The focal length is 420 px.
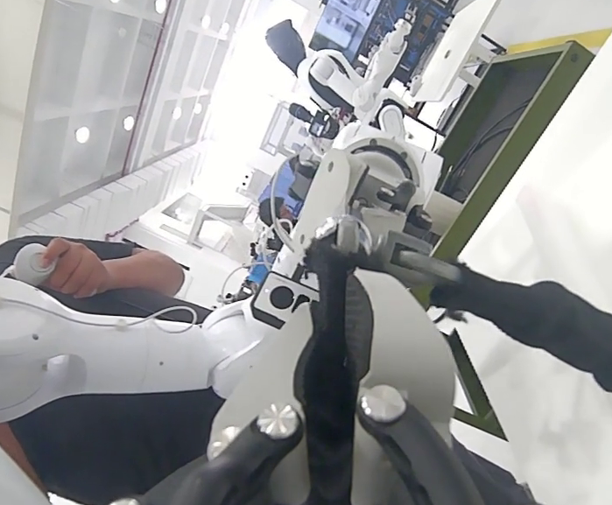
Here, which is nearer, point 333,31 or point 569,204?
point 569,204

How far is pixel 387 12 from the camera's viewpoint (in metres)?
4.13

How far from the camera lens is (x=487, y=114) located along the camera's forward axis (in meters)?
0.94

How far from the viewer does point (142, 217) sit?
19.868 feet

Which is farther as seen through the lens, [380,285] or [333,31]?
[333,31]

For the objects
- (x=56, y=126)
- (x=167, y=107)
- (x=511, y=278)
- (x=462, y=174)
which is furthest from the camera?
(x=167, y=107)

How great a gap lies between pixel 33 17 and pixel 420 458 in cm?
501.2

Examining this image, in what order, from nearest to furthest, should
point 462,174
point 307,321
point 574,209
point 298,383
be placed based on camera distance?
point 298,383 < point 307,321 < point 574,209 < point 462,174

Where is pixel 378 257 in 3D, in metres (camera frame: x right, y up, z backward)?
(0.025, -0.002, -0.142)

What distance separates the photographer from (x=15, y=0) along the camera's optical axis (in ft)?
12.75

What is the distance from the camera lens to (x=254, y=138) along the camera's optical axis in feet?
20.69

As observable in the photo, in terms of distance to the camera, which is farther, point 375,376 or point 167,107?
point 167,107

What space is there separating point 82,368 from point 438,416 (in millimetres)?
428

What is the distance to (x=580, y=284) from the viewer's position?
0.995 ft

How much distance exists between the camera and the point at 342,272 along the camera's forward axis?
13.0cm

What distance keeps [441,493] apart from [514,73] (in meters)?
0.99

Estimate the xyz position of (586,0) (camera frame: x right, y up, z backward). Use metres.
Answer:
(1.617, 1.462, -2.451)

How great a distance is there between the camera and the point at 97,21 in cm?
500.3

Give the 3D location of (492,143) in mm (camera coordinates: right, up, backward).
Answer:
(370, 214, -841)

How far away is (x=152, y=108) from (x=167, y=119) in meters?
0.24

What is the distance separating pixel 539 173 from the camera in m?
0.50

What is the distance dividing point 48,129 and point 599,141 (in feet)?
18.75

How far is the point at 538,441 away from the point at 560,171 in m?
0.29
